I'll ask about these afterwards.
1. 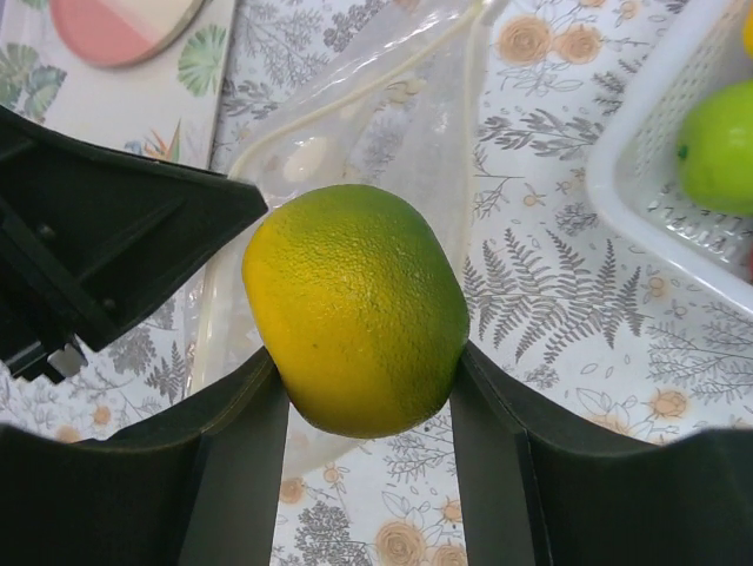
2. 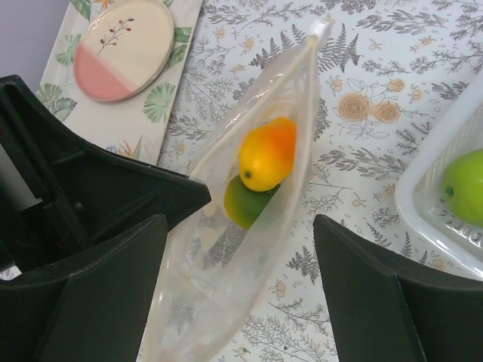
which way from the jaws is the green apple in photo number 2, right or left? Right
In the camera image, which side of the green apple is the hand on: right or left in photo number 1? Left
